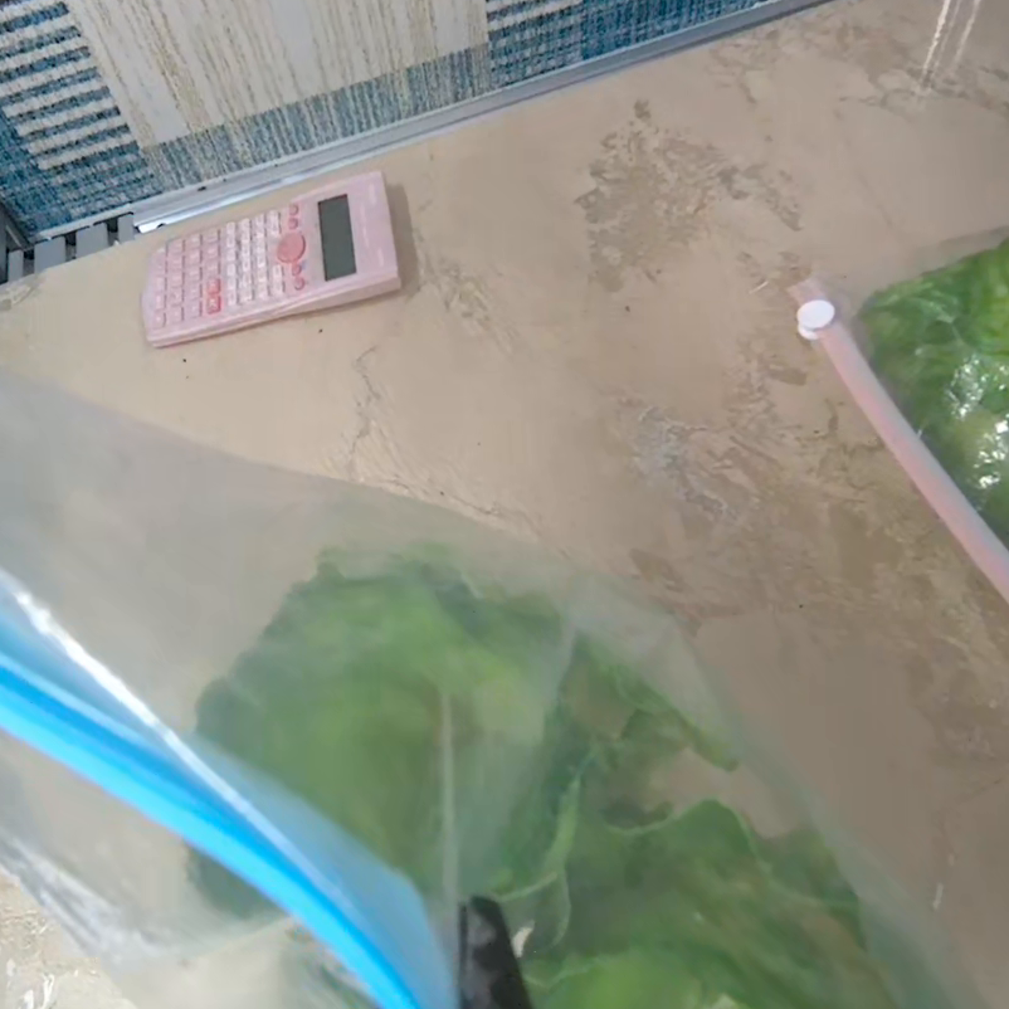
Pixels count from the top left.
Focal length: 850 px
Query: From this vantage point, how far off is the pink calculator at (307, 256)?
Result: The scene depth at the pink calculator at (307, 256) is 0.495 m.
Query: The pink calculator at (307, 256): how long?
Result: The longest measurement of the pink calculator at (307, 256) is around 0.152 m.
